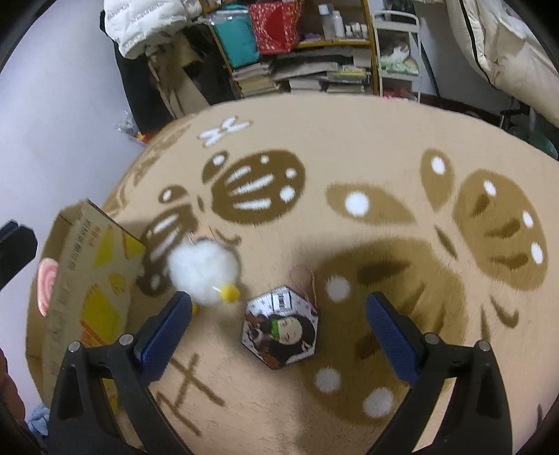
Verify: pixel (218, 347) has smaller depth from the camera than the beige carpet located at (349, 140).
Yes.
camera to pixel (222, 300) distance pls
Around 19.0 cm.
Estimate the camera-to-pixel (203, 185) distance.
Around 27.2 cm.
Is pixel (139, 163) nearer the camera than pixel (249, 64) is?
Yes.
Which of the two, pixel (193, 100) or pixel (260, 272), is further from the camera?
Pixel (193, 100).
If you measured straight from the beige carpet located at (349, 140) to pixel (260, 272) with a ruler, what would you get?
Around 19.7 cm.
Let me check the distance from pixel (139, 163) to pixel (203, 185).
Around 32.1 cm.
